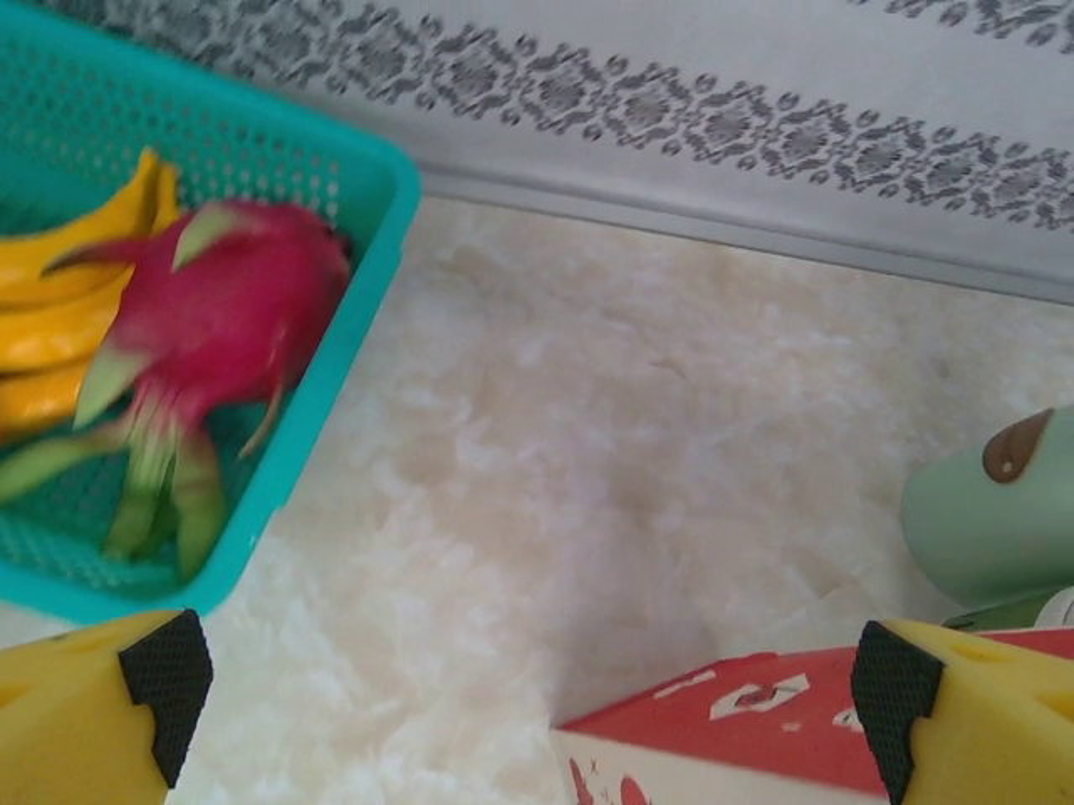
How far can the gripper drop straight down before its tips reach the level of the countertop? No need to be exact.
0.28 meters

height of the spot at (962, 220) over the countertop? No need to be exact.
0.03 meters

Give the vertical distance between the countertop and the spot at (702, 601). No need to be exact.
0.00 meters

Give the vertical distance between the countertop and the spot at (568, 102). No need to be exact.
0.06 meters

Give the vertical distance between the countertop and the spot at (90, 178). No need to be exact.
0.02 meters

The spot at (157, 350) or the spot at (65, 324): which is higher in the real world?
the spot at (157, 350)

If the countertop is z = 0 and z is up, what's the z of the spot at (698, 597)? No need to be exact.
0.00 meters

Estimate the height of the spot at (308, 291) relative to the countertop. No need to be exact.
0.08 meters

